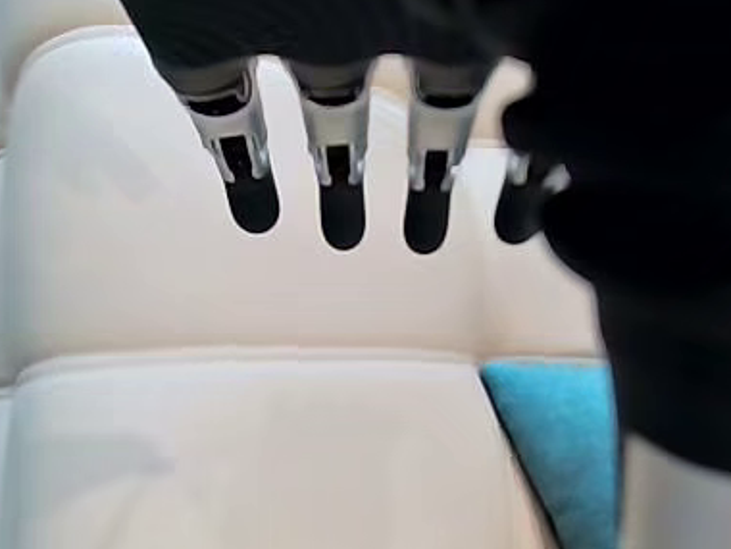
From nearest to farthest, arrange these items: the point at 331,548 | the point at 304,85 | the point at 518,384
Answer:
the point at 304,85 → the point at 331,548 → the point at 518,384

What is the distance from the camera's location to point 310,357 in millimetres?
344

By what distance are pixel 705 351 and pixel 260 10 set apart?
0.226 ft

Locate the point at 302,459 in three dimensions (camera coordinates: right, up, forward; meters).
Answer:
(-0.034, -0.101, 0.324)

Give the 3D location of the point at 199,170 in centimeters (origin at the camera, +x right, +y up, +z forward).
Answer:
(-8.9, 5.5, 34.8)

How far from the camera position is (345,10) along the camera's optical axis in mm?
82

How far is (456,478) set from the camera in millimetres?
380

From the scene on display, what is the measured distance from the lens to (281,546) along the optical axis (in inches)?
12.07

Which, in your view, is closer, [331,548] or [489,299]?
[331,548]

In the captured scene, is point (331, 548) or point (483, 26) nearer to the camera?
point (483, 26)

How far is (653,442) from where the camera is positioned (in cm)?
6.5

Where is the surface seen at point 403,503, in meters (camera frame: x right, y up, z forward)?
(0.022, -0.138, 0.351)

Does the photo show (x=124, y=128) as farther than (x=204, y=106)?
Yes

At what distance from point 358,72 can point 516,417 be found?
0.337m

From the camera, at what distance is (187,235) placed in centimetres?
33.9

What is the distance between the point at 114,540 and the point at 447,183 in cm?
25.2

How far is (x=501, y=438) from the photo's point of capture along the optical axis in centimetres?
41.3

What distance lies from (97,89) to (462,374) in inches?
10.84

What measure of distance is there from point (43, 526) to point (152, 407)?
7.9 cm

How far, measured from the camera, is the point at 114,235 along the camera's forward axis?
343mm

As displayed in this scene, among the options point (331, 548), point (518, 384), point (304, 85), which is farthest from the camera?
point (518, 384)

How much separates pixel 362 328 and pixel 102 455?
0.152 metres

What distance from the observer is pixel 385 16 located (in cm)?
8.1
